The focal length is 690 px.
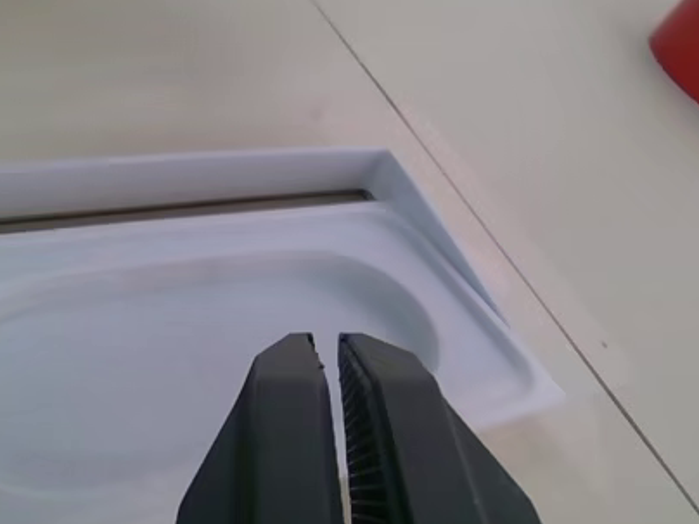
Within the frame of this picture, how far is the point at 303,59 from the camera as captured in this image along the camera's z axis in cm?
31.7

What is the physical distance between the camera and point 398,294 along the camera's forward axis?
0.201 meters

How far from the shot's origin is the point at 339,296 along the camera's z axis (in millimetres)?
197

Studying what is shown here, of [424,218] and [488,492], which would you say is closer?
[488,492]

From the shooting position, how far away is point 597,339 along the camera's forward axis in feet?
0.917

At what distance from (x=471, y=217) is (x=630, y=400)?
0.309ft

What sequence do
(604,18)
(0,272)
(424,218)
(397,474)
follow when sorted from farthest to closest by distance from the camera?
(604,18) > (424,218) > (0,272) > (397,474)

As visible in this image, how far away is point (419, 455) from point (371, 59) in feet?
0.983

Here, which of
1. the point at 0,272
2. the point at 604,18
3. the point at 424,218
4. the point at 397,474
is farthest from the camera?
the point at 604,18

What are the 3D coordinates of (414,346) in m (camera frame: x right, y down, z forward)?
(0.018, 0.024, 0.197)

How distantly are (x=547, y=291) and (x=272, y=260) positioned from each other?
138 millimetres

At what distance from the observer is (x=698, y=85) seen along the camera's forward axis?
47.2cm

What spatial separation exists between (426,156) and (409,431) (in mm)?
250

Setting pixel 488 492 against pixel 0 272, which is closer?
pixel 488 492

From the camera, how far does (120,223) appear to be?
190 millimetres

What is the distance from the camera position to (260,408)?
7.2 centimetres

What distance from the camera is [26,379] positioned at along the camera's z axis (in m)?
0.140

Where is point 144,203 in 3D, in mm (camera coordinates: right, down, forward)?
(-61, -18, 200)

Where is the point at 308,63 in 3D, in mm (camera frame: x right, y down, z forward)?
(-19, -90, 317)

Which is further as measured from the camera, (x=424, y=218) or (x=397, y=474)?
(x=424, y=218)

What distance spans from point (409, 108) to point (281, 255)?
0.161 metres

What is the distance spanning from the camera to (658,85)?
0.472 m

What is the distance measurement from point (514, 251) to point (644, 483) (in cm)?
10.2
